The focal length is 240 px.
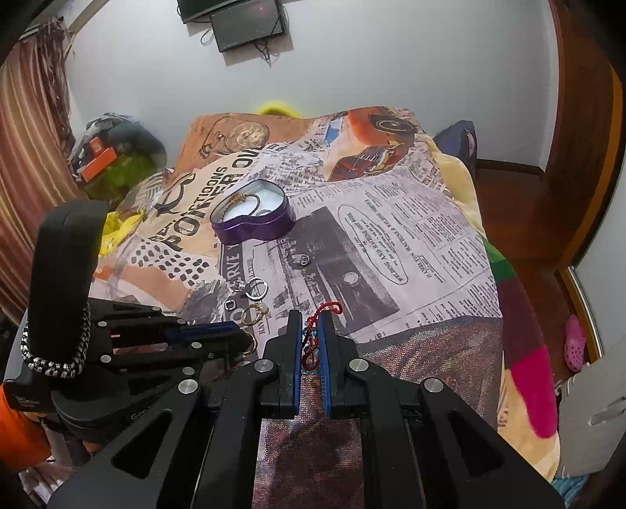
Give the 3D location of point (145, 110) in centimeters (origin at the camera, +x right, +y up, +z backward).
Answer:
(-114.2, 106.7, -120.4)

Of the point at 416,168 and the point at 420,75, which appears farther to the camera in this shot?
the point at 420,75

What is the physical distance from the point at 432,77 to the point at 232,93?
1.207 m

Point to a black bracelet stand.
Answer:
(65, 266)

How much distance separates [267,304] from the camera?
0.667 ft

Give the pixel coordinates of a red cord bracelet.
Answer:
[313, 333]

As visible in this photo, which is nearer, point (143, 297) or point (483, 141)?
point (143, 297)

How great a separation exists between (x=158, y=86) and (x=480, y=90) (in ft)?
6.837

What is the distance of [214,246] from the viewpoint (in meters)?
0.292

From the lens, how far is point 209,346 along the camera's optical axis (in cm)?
14.5

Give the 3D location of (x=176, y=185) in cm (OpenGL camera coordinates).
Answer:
(-24.6, 14.0, -40.2)

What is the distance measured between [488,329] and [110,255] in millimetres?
431

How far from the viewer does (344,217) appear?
0.270 m

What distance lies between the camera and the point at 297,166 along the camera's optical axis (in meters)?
0.389

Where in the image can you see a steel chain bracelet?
(54, 360)

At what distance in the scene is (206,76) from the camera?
3.550 ft

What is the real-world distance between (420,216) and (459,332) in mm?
146

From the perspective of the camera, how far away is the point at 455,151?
1.045 meters

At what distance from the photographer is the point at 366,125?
0.589m

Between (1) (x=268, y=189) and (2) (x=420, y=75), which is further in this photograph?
(2) (x=420, y=75)
